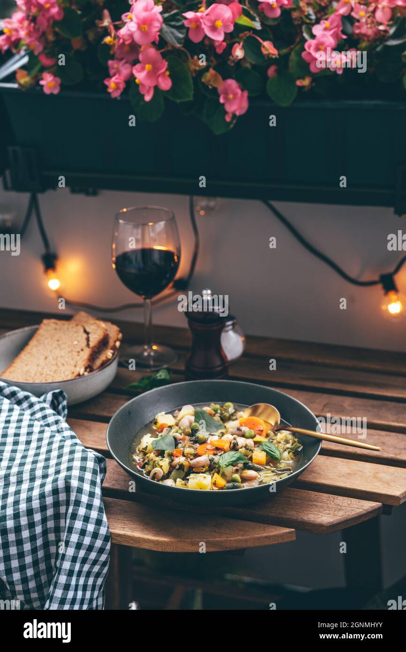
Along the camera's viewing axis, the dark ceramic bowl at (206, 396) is 1.22 metres out.
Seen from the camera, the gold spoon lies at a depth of 1.15 metres.
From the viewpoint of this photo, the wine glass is 1.26 metres away.
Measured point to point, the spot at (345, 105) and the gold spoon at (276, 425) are 0.37 metres apart.
